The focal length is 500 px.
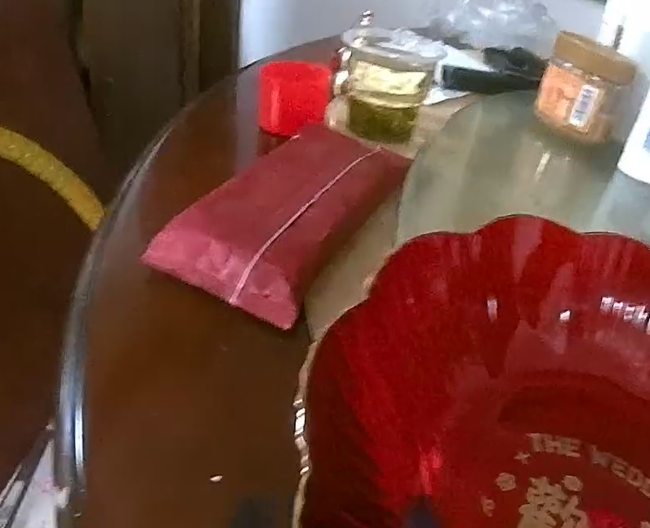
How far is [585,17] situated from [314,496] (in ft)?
5.374

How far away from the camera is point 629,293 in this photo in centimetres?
16.7

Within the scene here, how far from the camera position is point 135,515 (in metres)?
0.152

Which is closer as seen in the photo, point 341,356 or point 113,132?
point 341,356

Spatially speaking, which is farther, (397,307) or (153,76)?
(153,76)

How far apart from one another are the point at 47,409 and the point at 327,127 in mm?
911

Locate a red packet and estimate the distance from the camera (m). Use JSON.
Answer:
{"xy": [276, 225], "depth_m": 0.250}

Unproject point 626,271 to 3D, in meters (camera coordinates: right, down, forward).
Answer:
(0.114, -0.002, 0.167)

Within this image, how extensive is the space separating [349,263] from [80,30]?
3.352 ft

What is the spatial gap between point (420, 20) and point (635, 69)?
4.377 ft

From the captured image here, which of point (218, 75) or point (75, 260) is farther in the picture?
point (218, 75)

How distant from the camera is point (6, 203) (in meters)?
0.768

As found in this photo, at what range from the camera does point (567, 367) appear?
6.53 inches

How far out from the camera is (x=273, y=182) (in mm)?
280

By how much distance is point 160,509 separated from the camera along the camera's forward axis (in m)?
0.155

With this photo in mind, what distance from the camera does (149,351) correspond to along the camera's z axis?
20.8cm

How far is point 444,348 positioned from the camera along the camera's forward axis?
0.151 meters

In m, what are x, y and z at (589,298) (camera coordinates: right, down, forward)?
(0.098, 0.009, 0.170)
